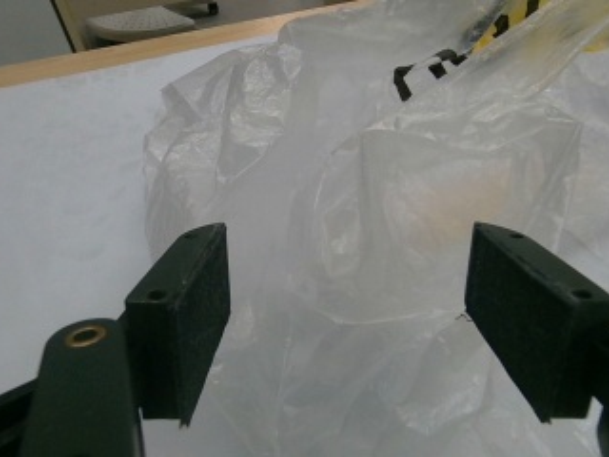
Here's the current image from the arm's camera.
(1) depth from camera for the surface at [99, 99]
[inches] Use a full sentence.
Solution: The surface at [99, 99] lies at roughly 12.9 in from the camera.
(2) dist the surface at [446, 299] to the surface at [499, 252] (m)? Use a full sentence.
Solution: Measured in 3D, the distance from the surface at [446, 299] to the surface at [499, 252] is 0.101 m.
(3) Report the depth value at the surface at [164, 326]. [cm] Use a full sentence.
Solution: The range from the camera to the surface at [164, 326] is 6.9 cm.
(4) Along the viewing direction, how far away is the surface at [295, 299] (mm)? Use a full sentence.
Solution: Seen from the camera, the surface at [295, 299] lies at a depth of 185 mm.
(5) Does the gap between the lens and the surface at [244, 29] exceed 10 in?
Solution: yep
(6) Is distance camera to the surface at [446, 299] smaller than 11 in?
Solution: yep
